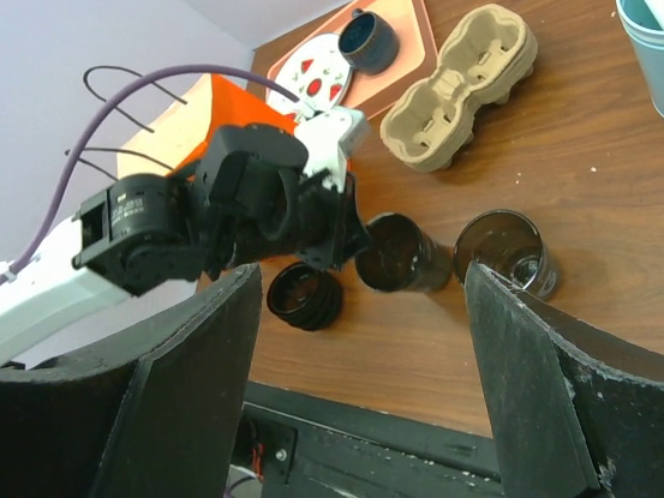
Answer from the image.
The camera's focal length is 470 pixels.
- the dark cup located at (369, 42) width, estimated: 96 mm
- estimated depth of the dark cup located at (369, 42): 692 mm
